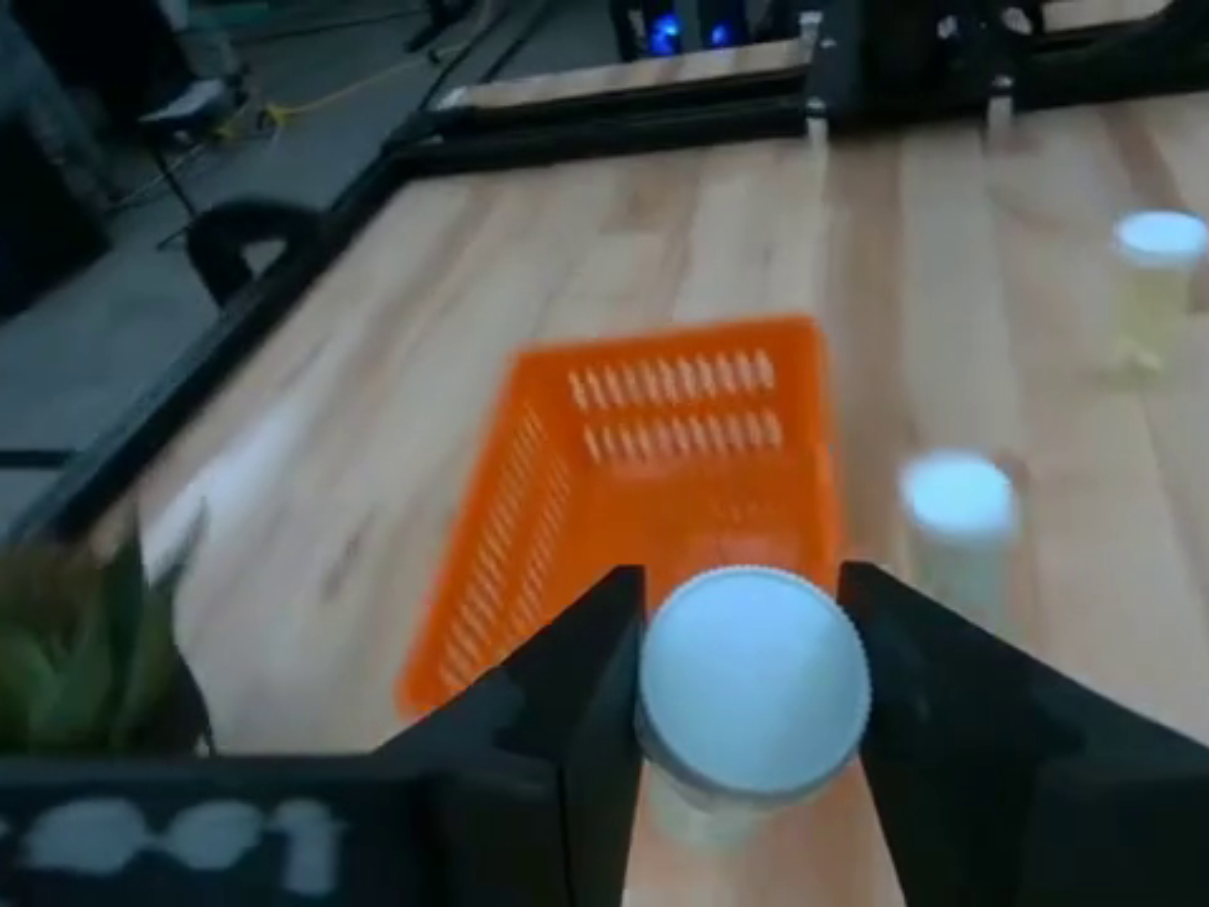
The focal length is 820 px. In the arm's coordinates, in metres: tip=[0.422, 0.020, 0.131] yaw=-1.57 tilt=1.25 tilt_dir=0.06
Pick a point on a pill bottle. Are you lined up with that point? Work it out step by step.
Pill bottle: at (746, 686)
Spot straight below the gripper: below the image
Error right in the image ≈ -0.001 m
Error up in the image ≈ -0.021 m (measured in the arm's xy plane; from this camera angle, the point appears above the landing spot)
Image right, in the arm's axes = (cos(yaw), sin(yaw)) = (cos(-1.57), sin(-1.57)) = (0.001, -1.000)
Image up, in the arm's axes = (-sin(yaw), cos(yaw)) = (1.000, 0.001)
Move = error right × image right + error up × image up = -0.001 × (0.001, -1.000) + (-0.021) × (1.000, 0.001) = (-0.021, 0.001) m
Goal = tip + move = (0.422, 0.020) + (-0.021, 0.001) = (0.401, 0.021) m
Distance to move = √((-0.021)² + 0.001²) = 0.021 m
Lined up (within 0.02 m)? 0.021 ≥ 0.02, so no
